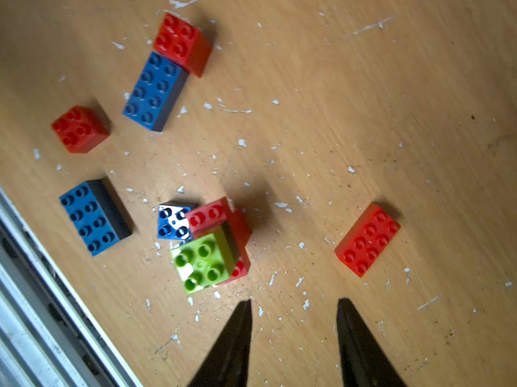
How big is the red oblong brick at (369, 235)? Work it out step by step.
Real span ≈ 6.2 cm
Edge pixels: (346, 266), (387, 213)
Span in pixels = √((387 − 346)² + (266 − 213)²) = 67 px
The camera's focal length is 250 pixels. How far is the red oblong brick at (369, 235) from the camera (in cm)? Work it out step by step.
Distance = focal length × real span / span in pixels = 250 × 6.2 / 67 = 23.1 cm
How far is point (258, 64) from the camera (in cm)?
24.7
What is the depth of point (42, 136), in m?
0.251
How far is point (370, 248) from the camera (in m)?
0.240
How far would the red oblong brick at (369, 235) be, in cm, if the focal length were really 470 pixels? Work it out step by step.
Distance = focal length × real span / span in pixels = 470 × 6.2 / 67 = 43.5 cm
